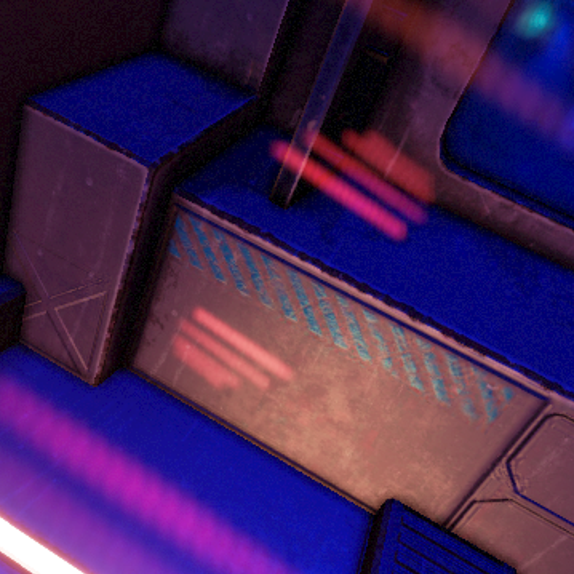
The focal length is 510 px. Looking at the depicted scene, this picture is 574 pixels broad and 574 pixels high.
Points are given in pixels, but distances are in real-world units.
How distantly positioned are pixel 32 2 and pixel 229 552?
1408 millimetres

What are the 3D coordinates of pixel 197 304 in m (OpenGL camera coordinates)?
(-0.26, -0.05, -1.51)

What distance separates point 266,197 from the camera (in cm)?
148

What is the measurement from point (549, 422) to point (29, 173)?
149 centimetres

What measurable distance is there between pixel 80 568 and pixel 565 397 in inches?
47.0

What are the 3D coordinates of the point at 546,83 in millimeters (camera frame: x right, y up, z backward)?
(824, 647, -1621)

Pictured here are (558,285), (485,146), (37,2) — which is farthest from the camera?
(485,146)

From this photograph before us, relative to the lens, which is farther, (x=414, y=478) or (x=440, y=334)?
(x=414, y=478)

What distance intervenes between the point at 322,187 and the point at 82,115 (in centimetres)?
71

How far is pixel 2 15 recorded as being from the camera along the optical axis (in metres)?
1.11

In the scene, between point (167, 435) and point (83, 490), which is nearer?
point (83, 490)

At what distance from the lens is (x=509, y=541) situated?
1.45m

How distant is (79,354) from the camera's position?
1.56m

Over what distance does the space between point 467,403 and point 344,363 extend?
0.33 m

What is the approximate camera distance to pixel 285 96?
1730 mm

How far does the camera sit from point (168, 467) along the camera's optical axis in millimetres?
1449

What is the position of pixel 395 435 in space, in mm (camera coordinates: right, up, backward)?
(305, -417, -1447)

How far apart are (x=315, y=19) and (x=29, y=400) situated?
1.44 m

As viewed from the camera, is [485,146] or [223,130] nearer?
[223,130]

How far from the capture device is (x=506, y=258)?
158cm

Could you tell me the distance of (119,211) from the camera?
1.31 meters

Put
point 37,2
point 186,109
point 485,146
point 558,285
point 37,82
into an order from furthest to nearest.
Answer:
point 485,146
point 558,285
point 186,109
point 37,82
point 37,2

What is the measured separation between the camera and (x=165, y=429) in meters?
1.55
